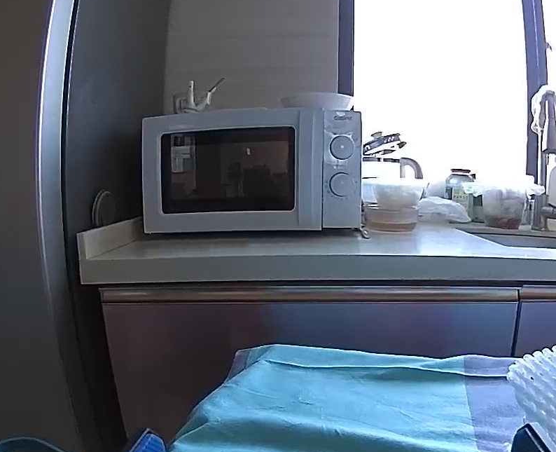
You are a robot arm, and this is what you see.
Tell me how far into the scene the spot at (443, 23) sits, measured from the camera. (Unit: m) Reply in plain English. From the lens, the spot at (443, 23) is about 1.231 m away.
Does the white microwave at pixel (249, 172) lie beyond 0.56 m of the camera? Answer yes or no. Yes
The spot at (440, 43) is how far from the camera in m? Reply in plain English. The estimated depth of the spot at (440, 43) from the camera is 1.238 m.
